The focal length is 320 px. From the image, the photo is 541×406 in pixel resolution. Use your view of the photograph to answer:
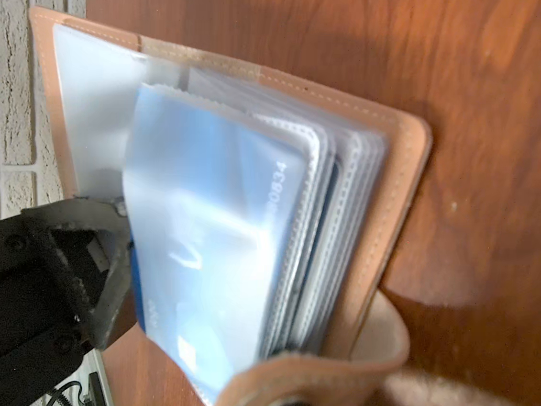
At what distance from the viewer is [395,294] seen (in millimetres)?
77

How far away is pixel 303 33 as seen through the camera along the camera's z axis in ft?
0.31

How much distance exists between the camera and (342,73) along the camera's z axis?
84 mm

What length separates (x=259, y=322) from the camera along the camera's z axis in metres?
0.08

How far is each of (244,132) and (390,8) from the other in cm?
4.3

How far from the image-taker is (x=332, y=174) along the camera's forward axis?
0.07 meters

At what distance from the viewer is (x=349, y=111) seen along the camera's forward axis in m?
0.08

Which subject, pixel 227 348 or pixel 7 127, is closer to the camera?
pixel 227 348

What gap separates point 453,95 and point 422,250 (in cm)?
3.1

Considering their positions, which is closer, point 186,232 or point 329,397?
point 329,397

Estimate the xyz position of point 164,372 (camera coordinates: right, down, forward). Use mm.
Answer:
(-73, 109, 231)

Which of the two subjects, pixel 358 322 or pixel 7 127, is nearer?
pixel 358 322

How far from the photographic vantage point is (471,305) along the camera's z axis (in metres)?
0.06

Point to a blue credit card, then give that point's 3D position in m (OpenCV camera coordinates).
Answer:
(220, 191), at (-0.012, -0.003, 0.081)

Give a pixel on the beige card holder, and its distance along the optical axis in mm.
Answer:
(395, 152), 72 mm

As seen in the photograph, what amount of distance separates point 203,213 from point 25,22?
1.886 ft

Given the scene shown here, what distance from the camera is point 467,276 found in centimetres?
6.3

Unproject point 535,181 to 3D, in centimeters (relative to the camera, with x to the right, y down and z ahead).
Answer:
(4.5, -0.3, 5.3)

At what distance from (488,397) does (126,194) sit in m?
0.11
